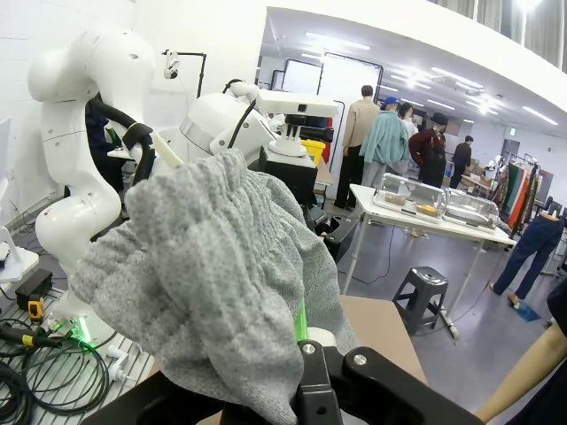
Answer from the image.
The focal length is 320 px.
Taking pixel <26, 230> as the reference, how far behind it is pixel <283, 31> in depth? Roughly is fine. Approximately 7 feet.
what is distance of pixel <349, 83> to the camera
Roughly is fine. Approximately 14 feet.
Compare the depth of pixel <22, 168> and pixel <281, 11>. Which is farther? Pixel <281, 11>.
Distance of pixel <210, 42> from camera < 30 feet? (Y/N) Y.
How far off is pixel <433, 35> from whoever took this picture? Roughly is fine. Approximately 11 feet.
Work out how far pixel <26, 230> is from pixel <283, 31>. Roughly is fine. Approximately 15 feet.
